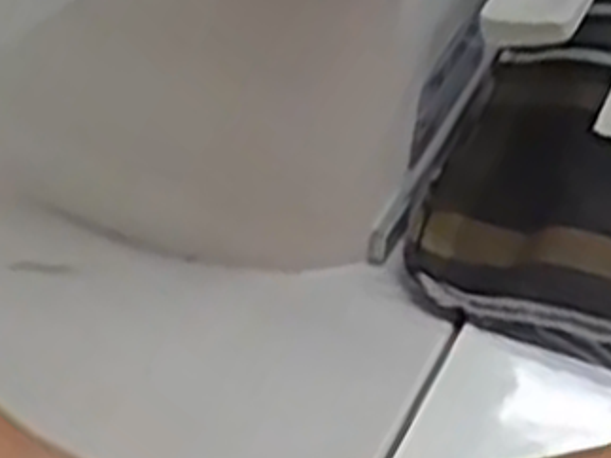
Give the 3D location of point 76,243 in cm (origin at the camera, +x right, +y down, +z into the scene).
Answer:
(-6.1, 0.4, 39.2)

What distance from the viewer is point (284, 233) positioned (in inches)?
15.18

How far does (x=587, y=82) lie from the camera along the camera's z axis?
0.444m

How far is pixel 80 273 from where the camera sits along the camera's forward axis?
38.6cm

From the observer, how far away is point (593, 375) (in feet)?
1.216

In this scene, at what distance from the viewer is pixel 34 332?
0.377 meters

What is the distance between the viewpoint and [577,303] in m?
0.374

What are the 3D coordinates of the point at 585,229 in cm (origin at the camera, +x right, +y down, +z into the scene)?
(7.4, 0.0, 39.2)

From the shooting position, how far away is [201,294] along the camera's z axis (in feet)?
1.268

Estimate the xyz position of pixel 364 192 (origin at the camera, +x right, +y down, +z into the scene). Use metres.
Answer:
(0.015, -0.009, 0.382)

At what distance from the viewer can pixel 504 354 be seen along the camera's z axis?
0.377 meters

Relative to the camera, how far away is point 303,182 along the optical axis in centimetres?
37.3
